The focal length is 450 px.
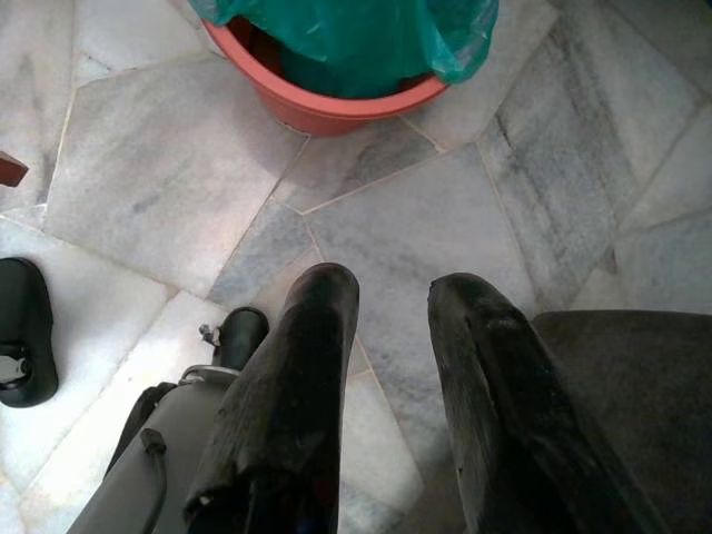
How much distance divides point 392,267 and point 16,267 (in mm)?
502

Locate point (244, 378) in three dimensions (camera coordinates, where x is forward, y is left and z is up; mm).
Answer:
(69, 17, -18)

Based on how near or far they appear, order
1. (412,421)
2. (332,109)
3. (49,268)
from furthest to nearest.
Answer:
(412,421)
(49,268)
(332,109)

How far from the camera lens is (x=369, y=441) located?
670 mm

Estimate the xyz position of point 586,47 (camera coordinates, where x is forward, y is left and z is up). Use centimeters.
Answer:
(71.1, -37.7, 34.3)

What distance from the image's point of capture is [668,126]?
75.4cm

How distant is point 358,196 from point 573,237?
36.3cm

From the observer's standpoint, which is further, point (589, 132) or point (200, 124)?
point (589, 132)

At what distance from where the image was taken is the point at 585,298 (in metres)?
0.731

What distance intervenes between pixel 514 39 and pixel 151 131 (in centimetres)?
55.3

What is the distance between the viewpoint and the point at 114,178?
0.597 meters

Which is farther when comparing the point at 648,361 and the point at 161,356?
the point at 161,356

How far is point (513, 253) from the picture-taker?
0.700m

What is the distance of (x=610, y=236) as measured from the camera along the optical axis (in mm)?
738

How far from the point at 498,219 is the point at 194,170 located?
45.7 cm

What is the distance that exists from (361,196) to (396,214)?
0.060 meters

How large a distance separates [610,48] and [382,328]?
0.588 m

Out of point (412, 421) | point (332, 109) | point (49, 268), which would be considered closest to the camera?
point (332, 109)

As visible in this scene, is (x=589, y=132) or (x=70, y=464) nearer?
(x=70, y=464)

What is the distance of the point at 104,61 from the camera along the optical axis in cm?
59.1

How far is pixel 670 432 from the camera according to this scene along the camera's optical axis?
0.363m

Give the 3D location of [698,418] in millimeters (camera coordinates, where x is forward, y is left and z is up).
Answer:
(351, -275, -126)

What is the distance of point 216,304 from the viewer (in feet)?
2.061
